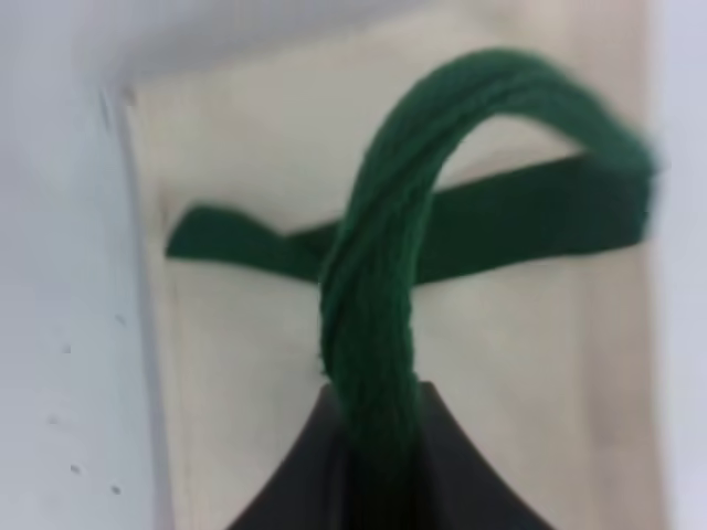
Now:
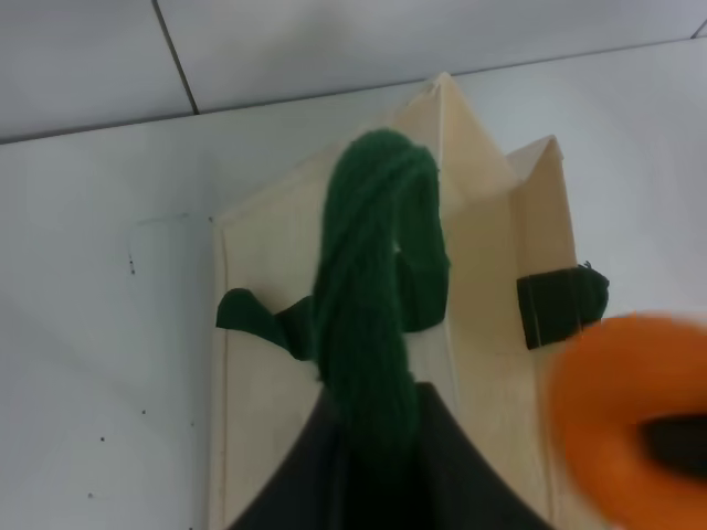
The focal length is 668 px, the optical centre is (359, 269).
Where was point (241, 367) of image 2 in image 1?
[250, 276]
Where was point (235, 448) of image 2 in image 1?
[239, 380]
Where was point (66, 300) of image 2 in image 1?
[20, 169]
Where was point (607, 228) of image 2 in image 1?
out of view
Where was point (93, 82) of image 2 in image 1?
out of view
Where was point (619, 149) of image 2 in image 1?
out of view
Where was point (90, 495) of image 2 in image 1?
[52, 423]
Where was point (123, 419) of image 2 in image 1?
[95, 331]
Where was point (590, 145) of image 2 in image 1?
out of view
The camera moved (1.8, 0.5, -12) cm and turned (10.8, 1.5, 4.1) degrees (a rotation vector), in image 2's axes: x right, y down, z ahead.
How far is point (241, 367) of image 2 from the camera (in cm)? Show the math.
In image 1: (250, 276)
Lens distortion: small
Corrected for the turn = (250, 276) rotated by (-10.8, -1.5, -4.1) degrees = (235, 413)
Shift in y = 413 - 367 = 46 px
Pixels from centre = 413 - 269 = 144 px
Depth = (focal length · move down - pixels from centre · move ahead) / shift = (668 · 0.5 - 144 · (-12)) / 46 = (334 - (-1728)) / 46 = 2062 / 46 = 44.8 cm
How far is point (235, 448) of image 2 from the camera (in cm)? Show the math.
In image 1: (239, 380)
Lens distortion: small
Corrected for the turn = (239, 380) rotated by (-10.8, -1.5, -4.1) degrees = (227, 526)
Shift in y = 526 - 448 = 78 px
Pixels from centre = 526 - 269 = 257 px
Depth = (focal length · move down - pixels from centre · move ahead) / shift = (668 · 0.5 - 257 · (-12)) / 78 = (334 - (-3084)) / 78 = 3418 / 78 = 43.8 cm
